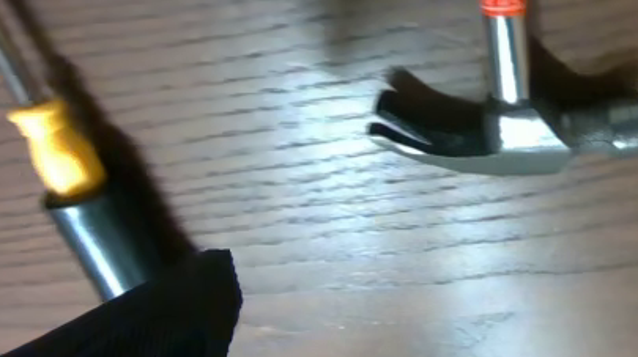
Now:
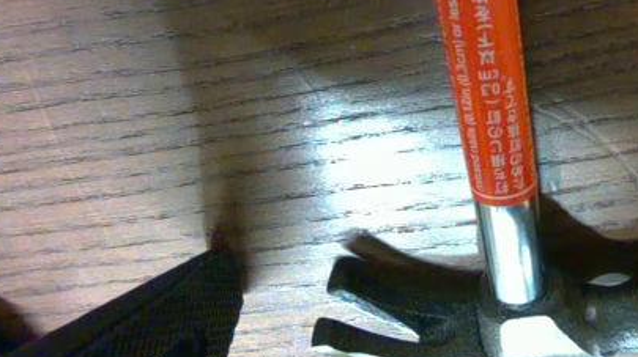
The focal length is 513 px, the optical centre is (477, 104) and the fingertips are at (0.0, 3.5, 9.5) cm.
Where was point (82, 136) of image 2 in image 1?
out of view
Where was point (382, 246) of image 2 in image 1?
[414, 80]
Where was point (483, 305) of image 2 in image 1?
[487, 114]
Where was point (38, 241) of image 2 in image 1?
[157, 78]
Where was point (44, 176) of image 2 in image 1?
[171, 21]
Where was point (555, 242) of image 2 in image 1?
[539, 75]
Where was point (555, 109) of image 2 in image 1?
out of view
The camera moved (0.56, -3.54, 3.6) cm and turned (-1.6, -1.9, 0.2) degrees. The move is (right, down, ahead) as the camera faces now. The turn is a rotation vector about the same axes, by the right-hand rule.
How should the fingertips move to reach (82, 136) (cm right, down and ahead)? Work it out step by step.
Match in image 1: out of view, so can't triangulate
Depth ~ 8.2 cm
Right of the camera = (x - centre x) * depth / focal length = (82 - 477) * 8.2 / 513 = -6.3 cm
Down from the camera = (y - centre y) * depth / focal length = (136 - 104) * 8.2 / 513 = 0.5 cm
Offset = (right, down, depth) - fingertips = (-6.3, 0.5, 8.2) - (0.0, 3.5, 9.5) = (-6.3, -3.0, -1.3) cm
If I closed now, would that point be between the fingertips? no
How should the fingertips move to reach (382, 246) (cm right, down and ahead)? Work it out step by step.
Match in image 1: (414, 80)
Lens distortion: small
Corrected for the turn = (414, 80) rotated by (1.6, 1.9, -0.2) degrees = (431, 66)
Parallax in y = 66 - 246 = -180 px
Pixels from centre = 66 - 104 = -38 px
Depth = (focal length * move down - pixels from centre * move ahead) / parallax = (513 * (-3.54) - (-38) * 3.6) / (-180) = (-1816.02 - (-136.8)) / (-180) = -1679.22 / (-180) = 9.3 cm
Right of the camera = (x - centre x) * depth / focal length = (382 - 477) * 9.3 / 513 = -1.7 cm
Down from the camera = (y - centre y) * depth / focal length = (246 - 104) * 9.3 / 513 = 2.6 cm
Offset = (right, down, depth) - fingertips = (-1.7, 2.6, 9.3) - (0.0, 3.5, 9.5) = (-1.7, -0.9, -0.2) cm
If I closed now, would that point be between the fingertips? yes
